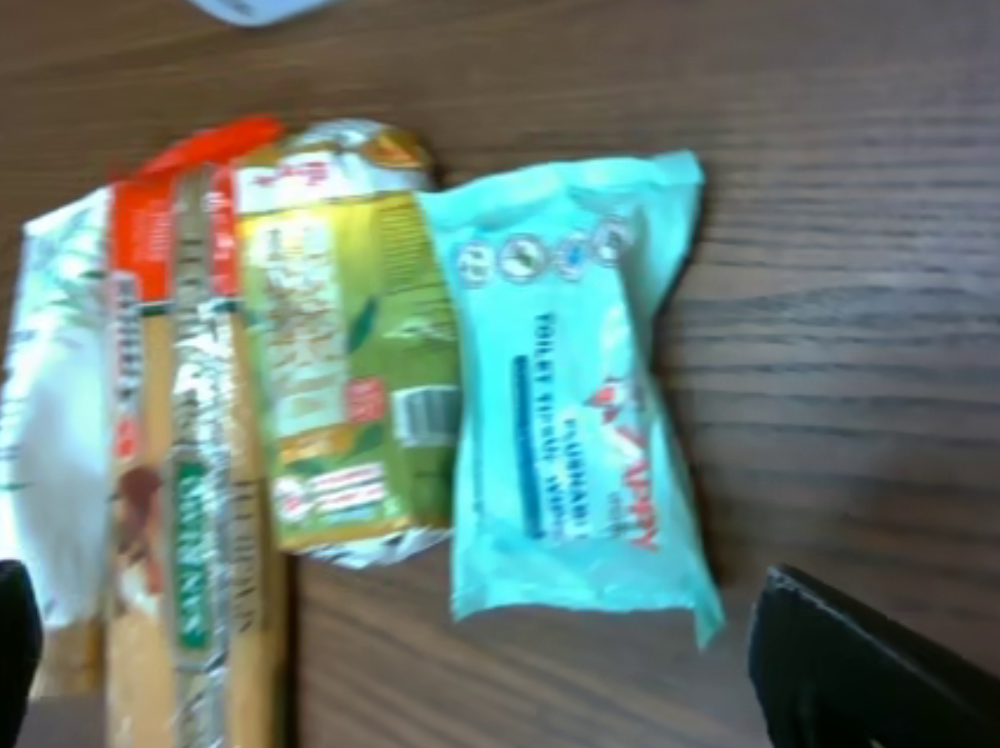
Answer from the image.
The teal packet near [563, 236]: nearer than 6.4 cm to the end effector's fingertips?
No.

